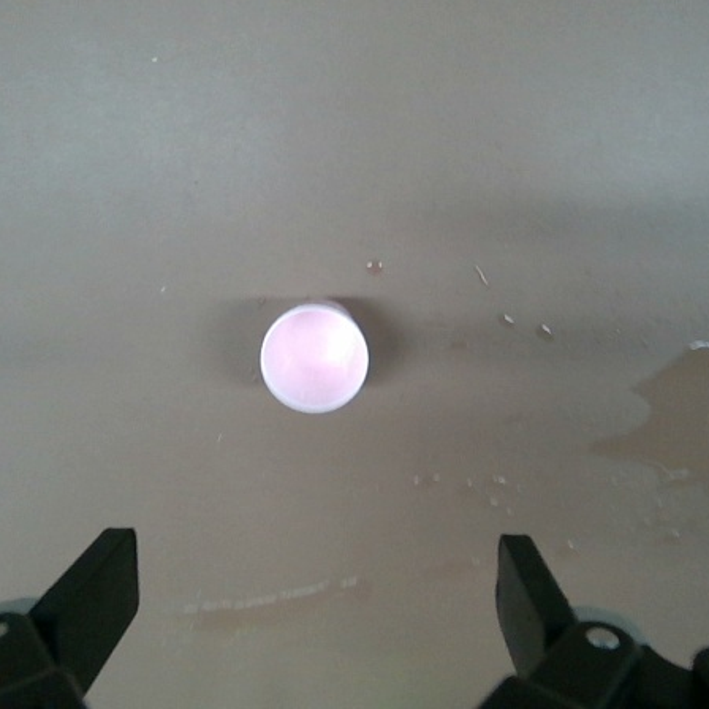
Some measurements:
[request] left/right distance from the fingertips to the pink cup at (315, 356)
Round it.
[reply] left: 0.02 metres
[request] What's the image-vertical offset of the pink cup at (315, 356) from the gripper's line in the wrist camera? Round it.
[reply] up: 0.02 metres
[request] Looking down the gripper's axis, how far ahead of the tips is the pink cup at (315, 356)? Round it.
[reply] 0.29 metres
